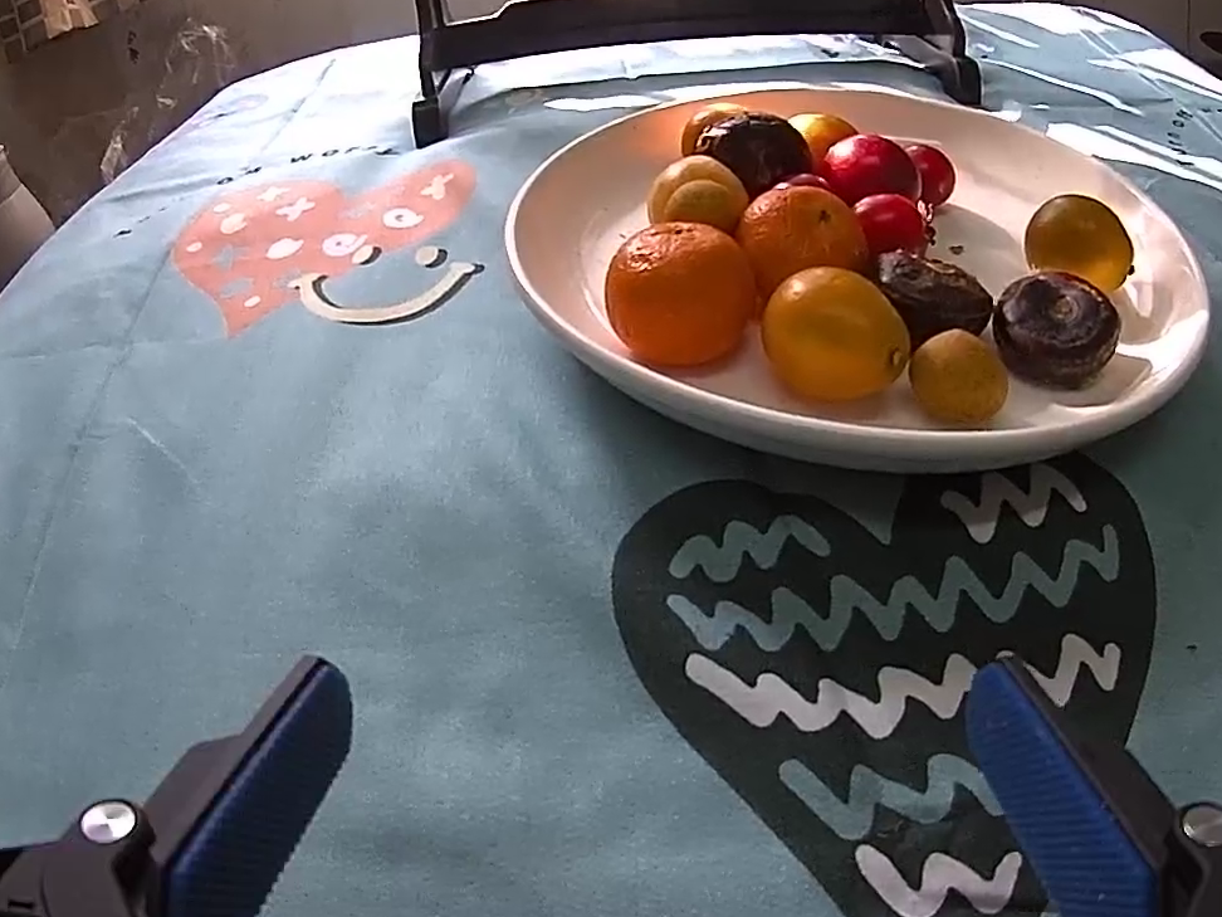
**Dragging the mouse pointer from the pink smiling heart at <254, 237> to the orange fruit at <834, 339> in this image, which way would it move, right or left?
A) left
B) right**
B

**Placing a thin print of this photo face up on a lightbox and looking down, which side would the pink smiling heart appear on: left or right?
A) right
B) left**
B

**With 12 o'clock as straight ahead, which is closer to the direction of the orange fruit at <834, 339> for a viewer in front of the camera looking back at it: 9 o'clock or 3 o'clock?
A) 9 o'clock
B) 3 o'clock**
A

